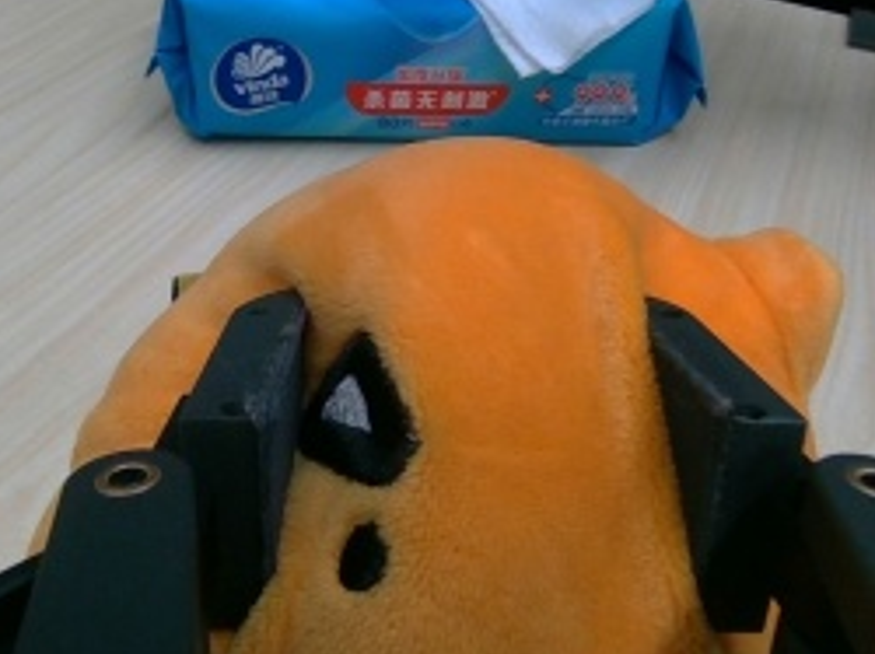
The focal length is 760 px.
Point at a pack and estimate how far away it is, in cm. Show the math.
Position in the image: (418, 36)
Edge pixels: (163, 5), (692, 14)
Size in pixels = sqrt((692 - 163)**2 + (14 - 5)**2) = 529 px
True size ~ 19.2 cm
Depth = focal length * true size / size in pixels = 760 * 19.2 / 529 = 27.6 cm
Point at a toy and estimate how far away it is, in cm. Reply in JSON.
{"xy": [488, 403], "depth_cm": 8.5}
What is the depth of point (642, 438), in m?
0.084
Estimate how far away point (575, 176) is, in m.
0.109
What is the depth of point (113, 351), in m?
0.224
